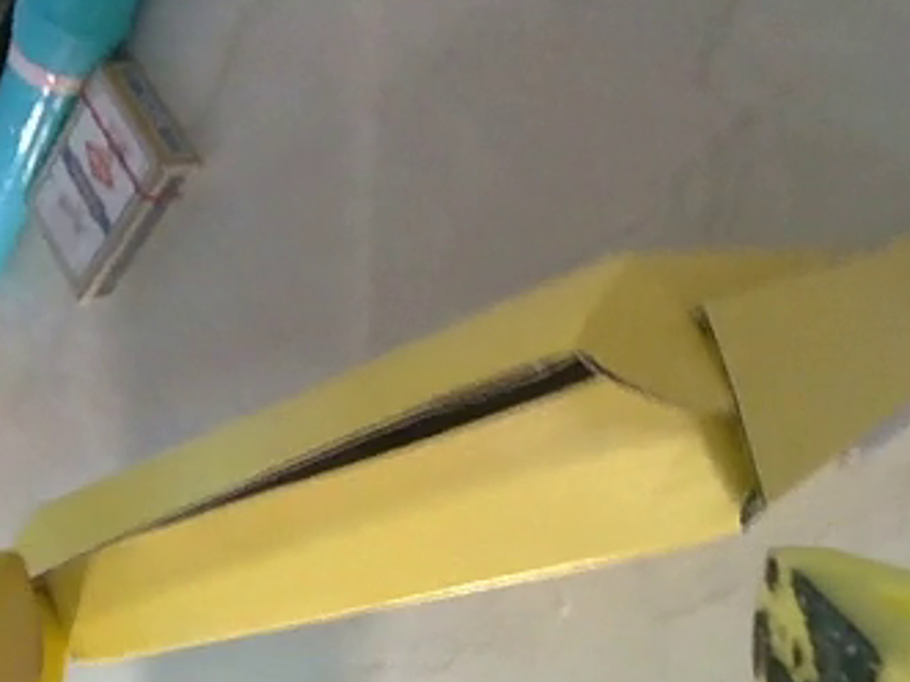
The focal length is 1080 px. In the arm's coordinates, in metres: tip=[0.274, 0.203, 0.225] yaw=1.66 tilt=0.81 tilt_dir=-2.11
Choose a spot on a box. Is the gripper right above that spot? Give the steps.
Box: pixel (416, 499)
Spot straight below the gripper: (784, 417)
Gap right in the image: about -0.059 m
Gap up in the image: about -0.020 m
Image right, in the arm's axes = (cos(yaw), sin(yaw)) = (cos(1.66), sin(1.66)) = (-0.089, 0.996)
Image up, in the arm's axes = (-sin(yaw), cos(yaw)) = (-0.996, -0.089)
Move = gap right * image right + gap up * image up = -0.059 * (-0.089, 0.996) + (-0.020) * (-0.996, -0.089) = (0.025, -0.057) m
New position = tip + move = (0.274, 0.203) + (0.025, -0.057) = (0.299, 0.146) m
Distance to move = sqrt(0.025^2 + (-0.057)^2) = 0.062 m
Lined up (within 0.02 m)? 0.062 >= 0.02, so no
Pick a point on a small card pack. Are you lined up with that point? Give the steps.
Small card pack: pixel (108, 177)
Spot straight below the gripper: (784, 417)
Gap right in the image: about -0.310 m
Gap up in the image: about 0.040 m
Image right, in the arm's axes = (cos(yaw), sin(yaw)) = (cos(1.66), sin(1.66)) = (-0.089, 0.996)
Image up, in the arm's axes = (-sin(yaw), cos(yaw)) = (-0.996, -0.089)
Move = gap right * image right + gap up * image up = -0.310 * (-0.089, 0.996) + 0.040 * (-0.996, -0.089) = (-0.012, -0.312) m
New position = tip + move = (0.274, 0.203) + (-0.012, -0.312) = (0.262, -0.109) m
Distance to move = sqrt((-0.012)^2 + (-0.312)^2) = 0.312 m
Lined up (within 0.02 m)? 0.312 >= 0.02, so no
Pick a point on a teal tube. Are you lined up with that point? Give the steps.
Teal tube: pixel (45, 103)
Spot straight below the gripper: (784, 417)
Gap right in the image: about -0.337 m
Gap up in the image: about 0.071 m
Image right, in the arm's axes = (cos(yaw), sin(yaw)) = (cos(1.66), sin(1.66)) = (-0.089, 0.996)
Image up, in the arm's axes = (-sin(yaw), cos(yaw)) = (-0.996, -0.089)
Move = gap right * image right + gap up * image up = -0.337 * (-0.089, 0.996) + 0.071 * (-0.996, -0.089) = (-0.041, -0.342) m
New position = tip + move = (0.274, 0.203) + (-0.041, -0.342) = (0.233, -0.139) m
Distance to move = sqrt((-0.041)^2 + (-0.342)^2) = 0.344 m
Lined up (within 0.02 m)? 0.344 >= 0.02, so no
